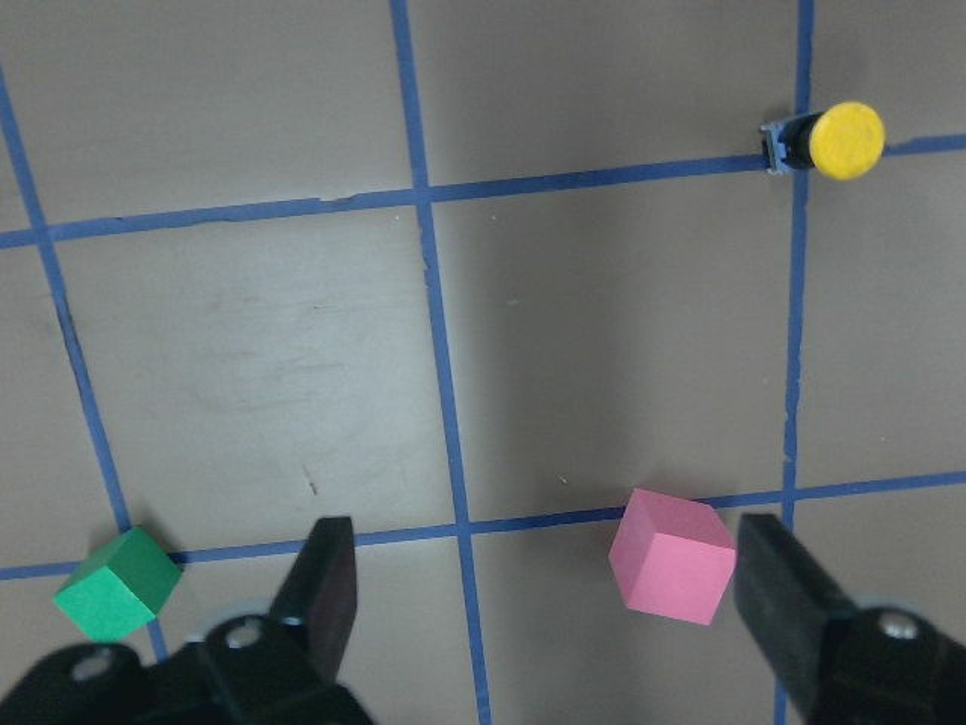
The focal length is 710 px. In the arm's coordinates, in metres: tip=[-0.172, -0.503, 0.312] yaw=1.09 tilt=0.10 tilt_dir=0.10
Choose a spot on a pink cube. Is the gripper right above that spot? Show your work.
Pink cube: at (672, 552)
Going straight down, the gripper lands at: (497, 282)
Gap right in the picture ≈ 0.109 m
Gap up in the picture ≈ -0.170 m
Picture right, in the arm's axes = (cos(yaw), sin(yaw)) = (cos(1.09), sin(1.09)) = (0.462, 0.887)
Picture up, in the arm's axes = (-sin(yaw), cos(yaw)) = (-0.887, 0.462)
Move = gap right * picture right + gap up * picture up = 0.109 * (0.462, 0.887) + (-0.170) * (-0.887, 0.462) = (0.201, 0.018) m
New position = tip + move = (-0.172, -0.503) + (0.201, 0.018) = (0.029, -0.485) m
Distance to move = sqrt(0.201^2 + 0.018^2) = 0.202 m
Lined up (within 0.02 m)? 0.202 >= 0.02, so no
